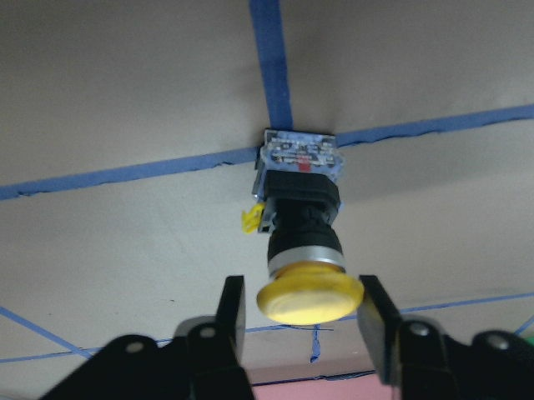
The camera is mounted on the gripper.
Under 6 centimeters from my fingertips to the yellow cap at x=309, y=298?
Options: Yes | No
Yes
